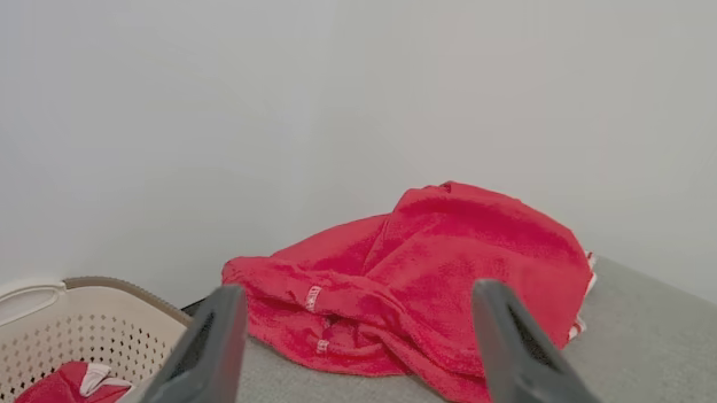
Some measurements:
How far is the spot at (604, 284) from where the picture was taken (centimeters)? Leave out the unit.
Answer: 49.1
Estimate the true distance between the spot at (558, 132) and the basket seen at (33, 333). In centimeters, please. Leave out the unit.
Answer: 67.9
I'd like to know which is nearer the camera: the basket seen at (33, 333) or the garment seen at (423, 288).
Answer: garment
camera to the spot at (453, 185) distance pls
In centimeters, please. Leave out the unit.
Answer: 43.4
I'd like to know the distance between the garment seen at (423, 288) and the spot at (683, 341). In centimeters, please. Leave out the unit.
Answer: 21.4
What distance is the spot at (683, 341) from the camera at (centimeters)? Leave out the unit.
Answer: 41.9
